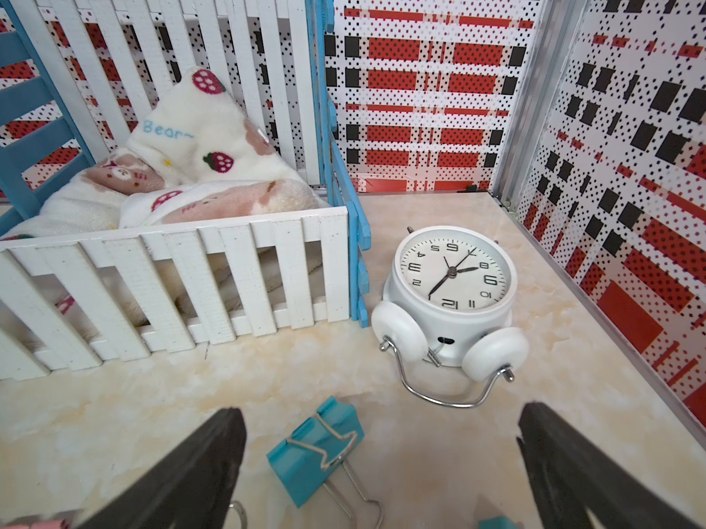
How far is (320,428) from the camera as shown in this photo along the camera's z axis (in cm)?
18.4

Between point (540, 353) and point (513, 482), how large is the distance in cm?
10.5

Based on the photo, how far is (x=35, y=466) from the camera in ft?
0.637

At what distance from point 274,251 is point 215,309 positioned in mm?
59

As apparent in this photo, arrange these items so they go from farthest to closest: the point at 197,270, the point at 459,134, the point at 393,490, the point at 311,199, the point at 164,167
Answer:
1. the point at 459,134
2. the point at 164,167
3. the point at 311,199
4. the point at 197,270
5. the point at 393,490

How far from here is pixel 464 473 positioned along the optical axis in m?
0.179

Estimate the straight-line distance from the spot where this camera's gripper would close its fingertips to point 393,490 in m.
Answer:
0.110

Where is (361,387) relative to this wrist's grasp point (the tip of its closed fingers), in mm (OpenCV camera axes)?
(-2, 36, 128)

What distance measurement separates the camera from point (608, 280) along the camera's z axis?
328 millimetres

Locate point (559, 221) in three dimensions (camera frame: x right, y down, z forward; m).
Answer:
(0.298, -0.058, 0.401)

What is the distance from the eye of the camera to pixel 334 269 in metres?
0.231

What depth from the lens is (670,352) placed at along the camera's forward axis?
264mm

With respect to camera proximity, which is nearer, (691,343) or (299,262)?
(299,262)

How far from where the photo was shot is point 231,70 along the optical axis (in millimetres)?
375

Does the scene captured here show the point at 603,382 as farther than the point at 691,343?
No

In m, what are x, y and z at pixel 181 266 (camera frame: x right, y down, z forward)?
(-0.111, 0.001, 0.205)

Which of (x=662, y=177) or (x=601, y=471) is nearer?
(x=601, y=471)

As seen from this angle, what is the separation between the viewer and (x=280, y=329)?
26.3 centimetres

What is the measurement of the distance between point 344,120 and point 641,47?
0.348 m

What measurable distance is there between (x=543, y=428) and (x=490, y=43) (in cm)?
46.2

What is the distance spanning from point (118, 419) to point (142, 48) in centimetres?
35.7

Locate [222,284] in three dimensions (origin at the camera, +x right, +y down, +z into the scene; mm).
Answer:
(-97, 13, 232)

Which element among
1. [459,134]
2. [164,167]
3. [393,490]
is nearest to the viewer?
[393,490]

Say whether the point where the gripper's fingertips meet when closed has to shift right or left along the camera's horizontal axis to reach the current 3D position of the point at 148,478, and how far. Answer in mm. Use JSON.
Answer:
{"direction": "left", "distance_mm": 55}

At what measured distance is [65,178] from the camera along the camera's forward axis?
0.355 metres

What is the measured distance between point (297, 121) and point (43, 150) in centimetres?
26.8

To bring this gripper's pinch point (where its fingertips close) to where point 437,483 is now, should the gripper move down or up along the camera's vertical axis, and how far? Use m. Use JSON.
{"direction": "down", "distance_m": 0.074}
